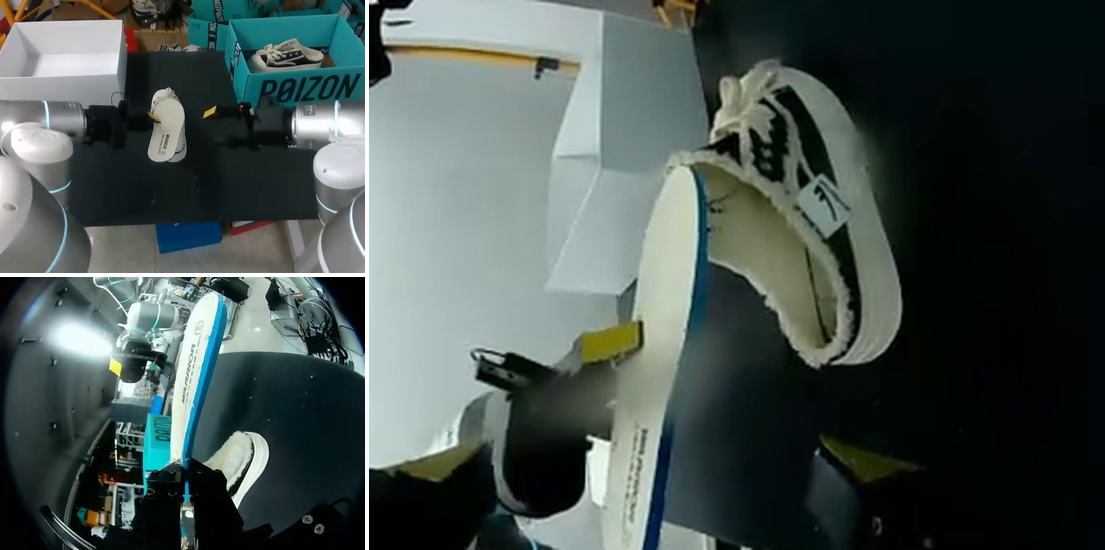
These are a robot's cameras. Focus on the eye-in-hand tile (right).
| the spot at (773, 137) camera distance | 29.3 centimetres |
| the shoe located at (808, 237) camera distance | 25.9 centimetres |
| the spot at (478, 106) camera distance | 161.0 centimetres |
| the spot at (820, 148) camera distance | 29.5 centimetres |
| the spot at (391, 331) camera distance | 116.8 centimetres |
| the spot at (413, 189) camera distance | 135.6 centimetres |
